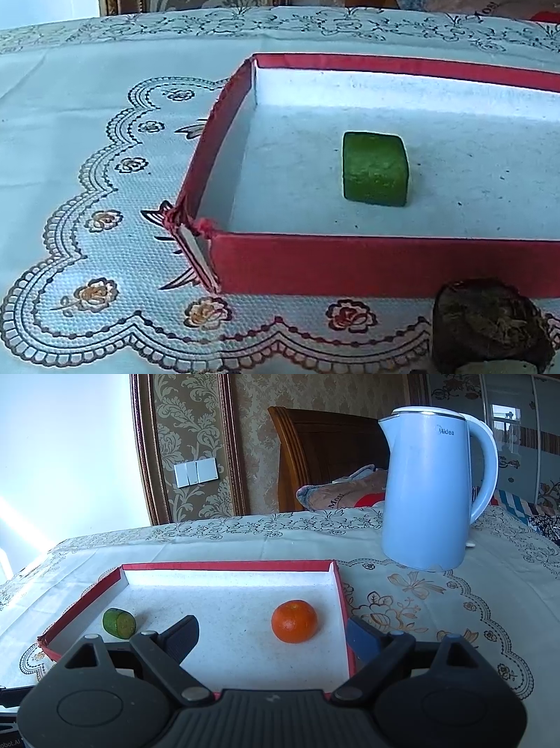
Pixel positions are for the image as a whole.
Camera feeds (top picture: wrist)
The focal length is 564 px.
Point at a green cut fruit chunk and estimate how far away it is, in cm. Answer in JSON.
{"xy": [374, 169], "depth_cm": 24.5}
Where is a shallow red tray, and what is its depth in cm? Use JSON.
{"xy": [511, 270], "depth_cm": 20.0}
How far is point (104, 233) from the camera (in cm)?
23.7
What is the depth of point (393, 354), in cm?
19.0
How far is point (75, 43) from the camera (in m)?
0.48
